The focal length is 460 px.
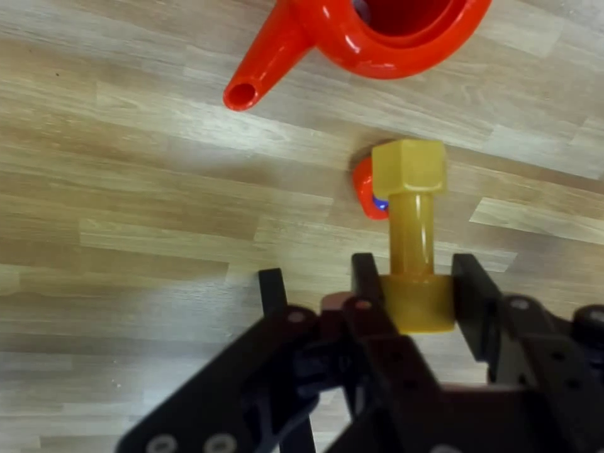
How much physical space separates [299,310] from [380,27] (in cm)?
19.9

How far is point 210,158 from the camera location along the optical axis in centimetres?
32.4

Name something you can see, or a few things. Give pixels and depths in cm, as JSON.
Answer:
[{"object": "yellow toy dumbbell", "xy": [411, 233], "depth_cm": 15.9}, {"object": "teapot", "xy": [364, 53], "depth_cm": 21.0}]

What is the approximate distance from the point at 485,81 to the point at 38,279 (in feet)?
1.192

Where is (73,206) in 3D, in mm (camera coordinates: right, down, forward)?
(-158, -14, 334)

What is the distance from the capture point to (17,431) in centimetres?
49.3

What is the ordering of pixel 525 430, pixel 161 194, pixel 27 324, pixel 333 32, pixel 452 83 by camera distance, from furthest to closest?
1. pixel 27 324
2. pixel 161 194
3. pixel 452 83
4. pixel 333 32
5. pixel 525 430

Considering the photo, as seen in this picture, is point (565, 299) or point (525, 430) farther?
point (565, 299)

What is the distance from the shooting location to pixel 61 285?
1.240 ft

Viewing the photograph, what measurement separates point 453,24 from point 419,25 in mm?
20

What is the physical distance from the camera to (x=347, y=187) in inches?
13.94

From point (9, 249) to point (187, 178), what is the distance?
0.142m

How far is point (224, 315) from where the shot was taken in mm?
426

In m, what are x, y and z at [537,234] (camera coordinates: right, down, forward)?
(0.218, 0.007, 0.415)

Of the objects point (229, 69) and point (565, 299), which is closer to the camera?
point (229, 69)

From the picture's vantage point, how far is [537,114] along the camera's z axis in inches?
13.15

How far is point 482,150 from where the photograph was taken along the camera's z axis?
348mm

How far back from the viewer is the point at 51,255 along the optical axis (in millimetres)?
358
